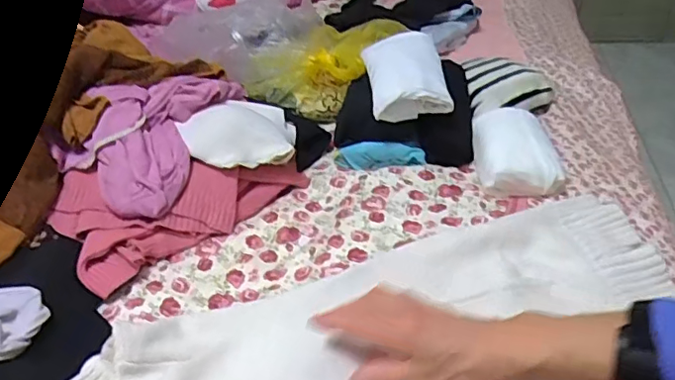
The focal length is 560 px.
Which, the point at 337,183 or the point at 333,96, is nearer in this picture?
the point at 337,183

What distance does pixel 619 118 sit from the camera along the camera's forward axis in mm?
904

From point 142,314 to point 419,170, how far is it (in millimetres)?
379

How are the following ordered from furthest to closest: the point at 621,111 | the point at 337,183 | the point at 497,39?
the point at 497,39 > the point at 621,111 > the point at 337,183

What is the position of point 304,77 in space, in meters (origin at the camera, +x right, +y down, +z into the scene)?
(-0.052, -0.177, 0.877)

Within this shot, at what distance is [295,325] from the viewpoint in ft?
1.698

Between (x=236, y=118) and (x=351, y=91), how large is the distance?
189mm

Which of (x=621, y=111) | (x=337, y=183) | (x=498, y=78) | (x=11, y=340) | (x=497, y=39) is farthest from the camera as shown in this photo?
(x=497, y=39)

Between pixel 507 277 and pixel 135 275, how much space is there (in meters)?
0.393

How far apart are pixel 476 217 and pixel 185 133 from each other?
14.73 inches

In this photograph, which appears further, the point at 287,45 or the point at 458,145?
the point at 287,45

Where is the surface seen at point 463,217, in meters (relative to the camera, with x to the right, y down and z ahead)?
(0.147, 0.032, 0.650)

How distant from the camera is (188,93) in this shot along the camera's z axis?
72.8 cm

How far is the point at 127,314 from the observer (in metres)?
0.580

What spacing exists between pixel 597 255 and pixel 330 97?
44.7 centimetres

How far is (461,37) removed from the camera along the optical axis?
1.113m

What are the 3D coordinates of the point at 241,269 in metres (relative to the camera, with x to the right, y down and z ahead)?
(-0.109, 0.090, 0.628)

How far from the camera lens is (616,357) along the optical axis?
367 mm

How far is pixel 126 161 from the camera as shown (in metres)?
0.659

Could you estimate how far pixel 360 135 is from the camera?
734 millimetres

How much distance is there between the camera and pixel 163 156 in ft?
2.207

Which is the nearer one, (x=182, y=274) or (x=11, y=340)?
(x=11, y=340)

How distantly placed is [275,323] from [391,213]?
8.18 inches
